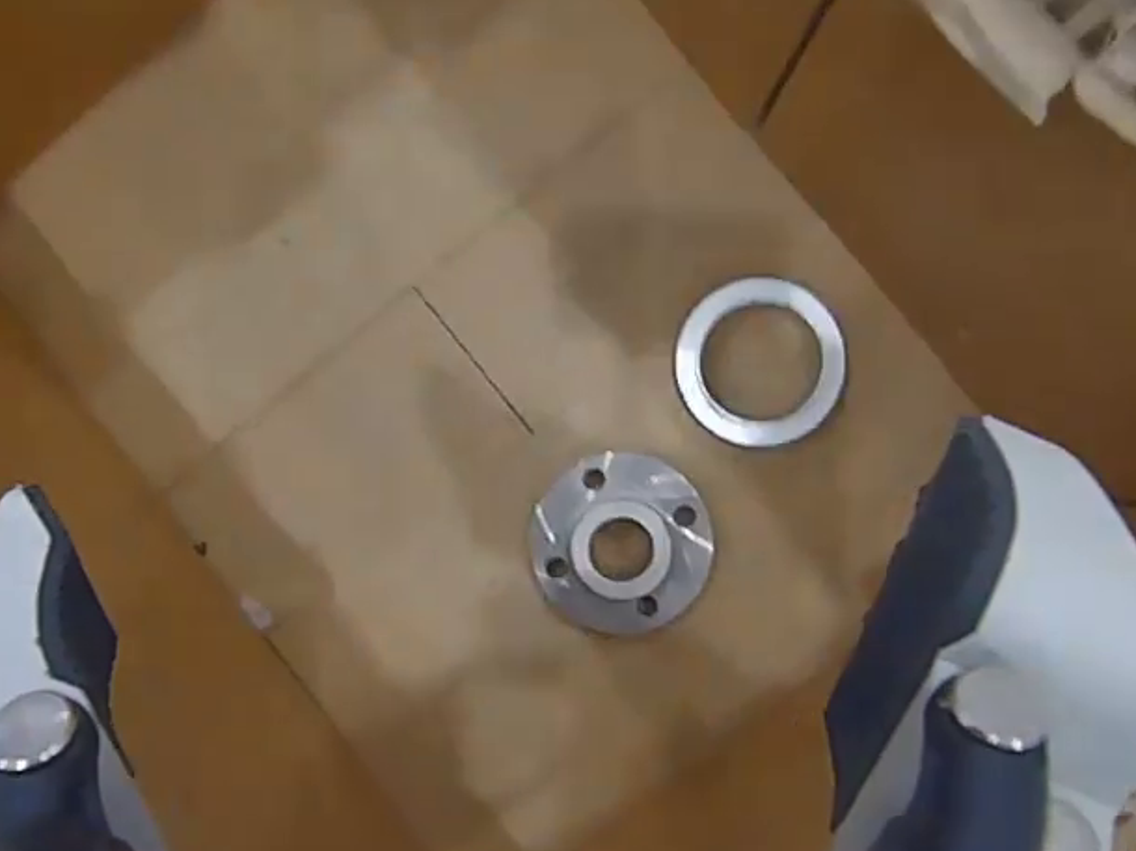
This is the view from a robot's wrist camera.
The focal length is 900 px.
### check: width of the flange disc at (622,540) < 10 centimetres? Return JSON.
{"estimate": true}

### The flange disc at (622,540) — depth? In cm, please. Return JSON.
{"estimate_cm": 28.2}

